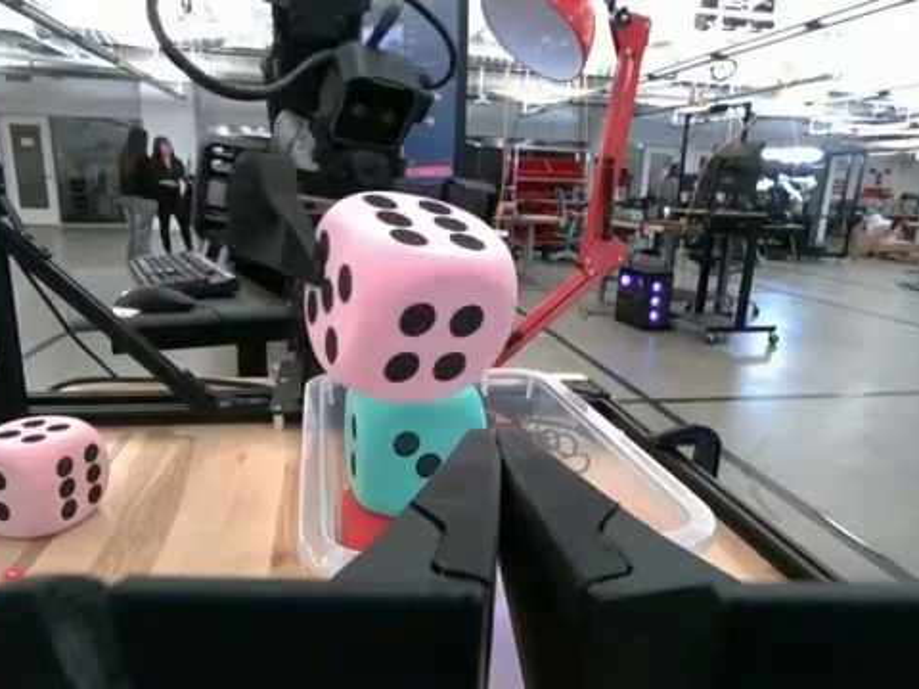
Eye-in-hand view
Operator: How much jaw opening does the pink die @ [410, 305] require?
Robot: 9.0 cm.
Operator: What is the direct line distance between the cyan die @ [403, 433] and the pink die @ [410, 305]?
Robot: 13.0 cm.
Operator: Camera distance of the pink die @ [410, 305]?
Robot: 26.7 cm.
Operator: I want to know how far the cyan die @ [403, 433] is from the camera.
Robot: 37.7 cm.
